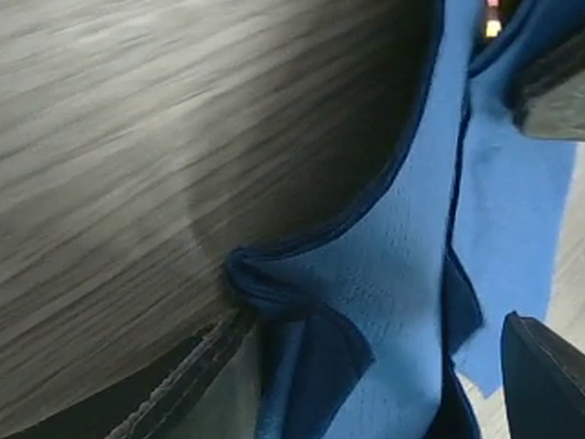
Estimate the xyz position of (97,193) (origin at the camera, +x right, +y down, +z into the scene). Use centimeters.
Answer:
(-3.0, -0.4, 11.9)

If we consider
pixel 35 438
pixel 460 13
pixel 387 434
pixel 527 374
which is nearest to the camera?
pixel 35 438

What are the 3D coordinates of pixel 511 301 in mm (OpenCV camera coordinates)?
(67, 25, 212)

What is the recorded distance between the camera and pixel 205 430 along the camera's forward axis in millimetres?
108

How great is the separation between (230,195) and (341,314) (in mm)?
39

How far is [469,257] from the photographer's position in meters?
0.191

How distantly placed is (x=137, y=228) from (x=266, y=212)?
3.0 centimetres

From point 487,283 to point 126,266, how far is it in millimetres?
112

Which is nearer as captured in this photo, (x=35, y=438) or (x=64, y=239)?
(x=35, y=438)

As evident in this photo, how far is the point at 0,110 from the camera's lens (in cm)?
10.3

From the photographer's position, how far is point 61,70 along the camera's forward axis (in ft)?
0.351

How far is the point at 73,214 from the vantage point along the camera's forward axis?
117mm

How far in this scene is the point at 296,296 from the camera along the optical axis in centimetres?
15.1

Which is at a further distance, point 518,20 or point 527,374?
point 518,20

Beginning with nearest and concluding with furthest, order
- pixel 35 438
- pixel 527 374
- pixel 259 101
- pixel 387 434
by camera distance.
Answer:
pixel 35 438 → pixel 527 374 → pixel 259 101 → pixel 387 434

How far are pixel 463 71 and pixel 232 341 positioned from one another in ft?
0.294

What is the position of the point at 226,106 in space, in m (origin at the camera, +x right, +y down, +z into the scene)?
(-0.011, -0.020, 0.130)

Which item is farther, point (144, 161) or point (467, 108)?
point (467, 108)

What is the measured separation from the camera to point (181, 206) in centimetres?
13.2

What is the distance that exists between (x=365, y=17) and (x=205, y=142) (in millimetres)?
45

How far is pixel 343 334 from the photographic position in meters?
0.156

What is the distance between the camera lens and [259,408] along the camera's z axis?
0.167 m
